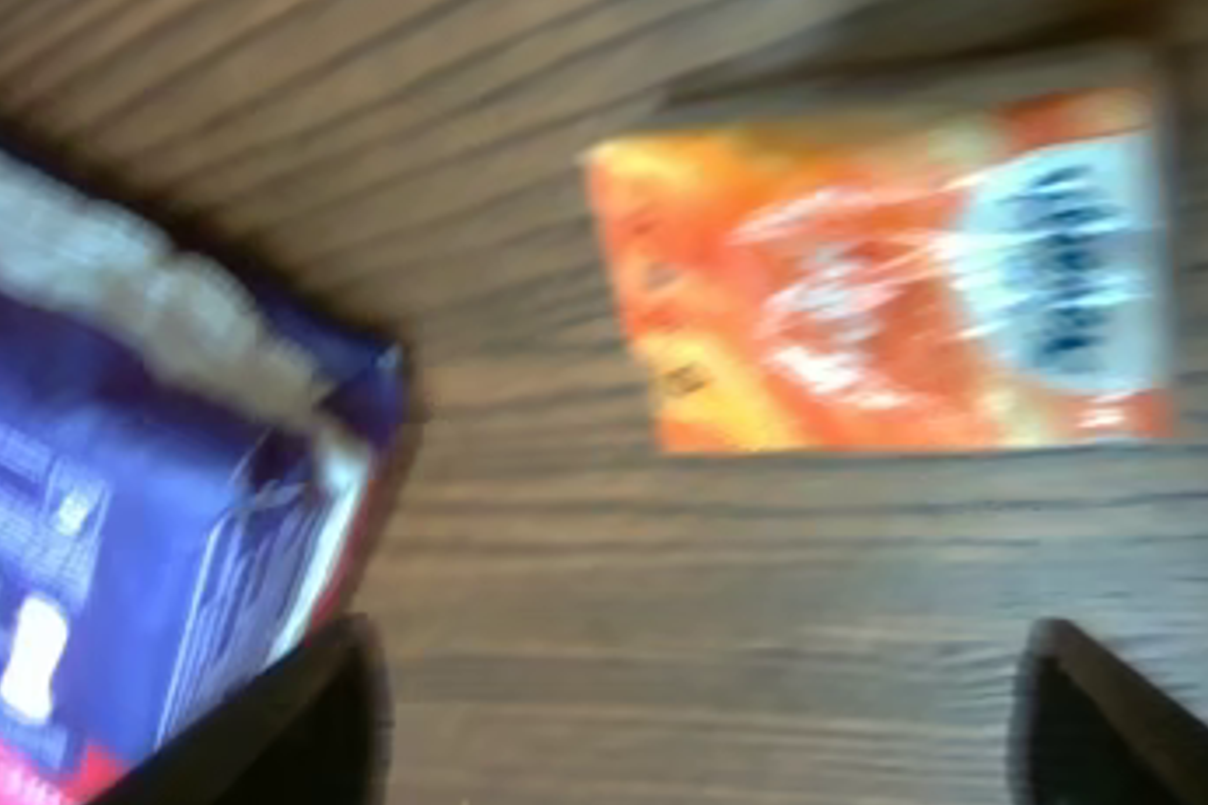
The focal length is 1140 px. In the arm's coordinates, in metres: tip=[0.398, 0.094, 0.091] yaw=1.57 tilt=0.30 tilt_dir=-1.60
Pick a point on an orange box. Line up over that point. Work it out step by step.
Orange box: at (887, 253)
Where the gripper would land: (846, 321)
Error right in the image ≈ 0.005 m
Error up in the image ≈ 0.011 m
Image right, in the arm's axes = (cos(yaw), sin(yaw)) = (cos(1.57), sin(1.57)) = (0.001, 1.000)
Image up, in the arm's axes = (-sin(yaw), cos(yaw)) = (-1.000, 0.001)
Move = error right · image right + error up · image up = 0.005 · (0.001, 1.000) + 0.011 · (-1.000, 0.001) = (-0.011, 0.005) m
Goal = tip + move = (0.398, 0.094) + (-0.011, 0.005) = (0.387, 0.099) m
Distance to move = √((-0.011)² + 0.005²) = 0.012 m
Lined up before moving (within 0.02 m)? 0.012 < 0.02, so yes
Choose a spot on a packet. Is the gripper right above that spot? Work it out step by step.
Packet: at (22, 460)
Where the gripper would land: (846, 321)
Error right in the image ≈ -0.127 m
Error up in the image ≈ -0.033 m
Image right, in the arm's axes = (cos(yaw), sin(yaw)) = (cos(1.57), sin(1.57)) = (0.001, 1.000)
Image up, in the arm's axes = (-sin(yaw), cos(yaw)) = (-1.000, 0.001)
Move = error right · image right + error up · image up = -0.127 · (0.001, 1.000) + (-0.033) · (-1.000, 0.001) = (0.033, -0.127) m
Goal = tip + move = (0.398, 0.094) + (0.033, -0.127) = (0.431, -0.033) m
Distance to move = √(0.033² + (-0.127)²) = 0.131 m
Lined up (within 0.02 m)? 0.131 ≥ 0.02, so no
